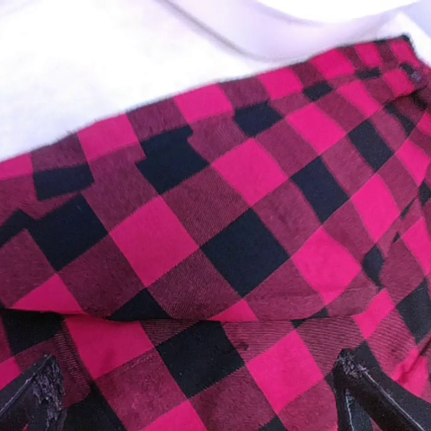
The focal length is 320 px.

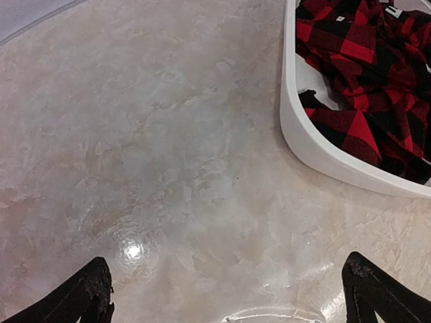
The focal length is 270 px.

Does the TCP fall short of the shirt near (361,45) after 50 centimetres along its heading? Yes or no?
no
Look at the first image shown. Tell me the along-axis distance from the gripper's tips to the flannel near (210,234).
roughly 9.9 centimetres
